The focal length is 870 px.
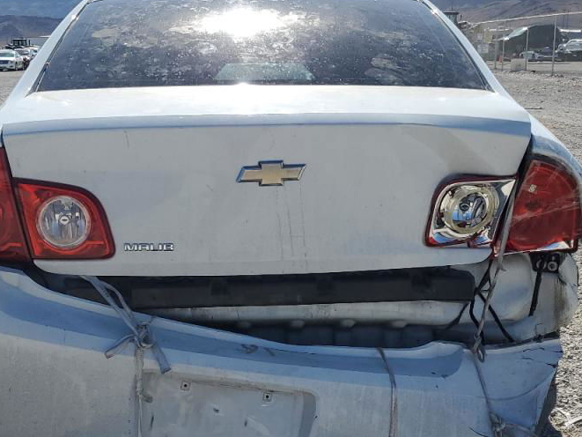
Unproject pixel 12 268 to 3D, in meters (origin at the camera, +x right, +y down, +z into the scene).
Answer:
(-0.72, 0.13, 2.23)

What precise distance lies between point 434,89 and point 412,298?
737 millimetres

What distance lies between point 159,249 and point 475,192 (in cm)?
83

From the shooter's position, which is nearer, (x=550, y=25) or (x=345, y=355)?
(x=345, y=355)

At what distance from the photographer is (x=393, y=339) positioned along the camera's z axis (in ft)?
7.78

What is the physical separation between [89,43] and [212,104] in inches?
35.7

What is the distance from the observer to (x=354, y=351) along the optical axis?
2.25 metres

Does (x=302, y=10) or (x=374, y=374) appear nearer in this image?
(x=374, y=374)

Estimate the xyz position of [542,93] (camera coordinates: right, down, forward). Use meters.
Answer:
(5.85, -2.88, 20.61)

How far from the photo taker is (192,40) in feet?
9.85

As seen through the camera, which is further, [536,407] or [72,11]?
[72,11]

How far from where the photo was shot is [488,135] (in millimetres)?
2263

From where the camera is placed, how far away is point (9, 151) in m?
2.18

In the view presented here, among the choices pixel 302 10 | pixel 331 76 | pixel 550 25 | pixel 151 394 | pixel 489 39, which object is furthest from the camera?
pixel 550 25

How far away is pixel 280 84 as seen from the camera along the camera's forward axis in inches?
106

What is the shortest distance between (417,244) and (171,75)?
1000 millimetres

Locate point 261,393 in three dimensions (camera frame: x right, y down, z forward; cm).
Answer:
(-8, 44, 217)

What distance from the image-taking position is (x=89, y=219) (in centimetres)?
218

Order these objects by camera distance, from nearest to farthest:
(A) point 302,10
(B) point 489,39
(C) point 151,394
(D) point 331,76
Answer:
(C) point 151,394
(D) point 331,76
(A) point 302,10
(B) point 489,39

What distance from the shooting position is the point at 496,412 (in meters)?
2.26

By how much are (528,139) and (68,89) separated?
1369 mm

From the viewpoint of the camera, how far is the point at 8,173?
2.21 metres

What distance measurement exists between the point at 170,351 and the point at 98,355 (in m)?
0.18
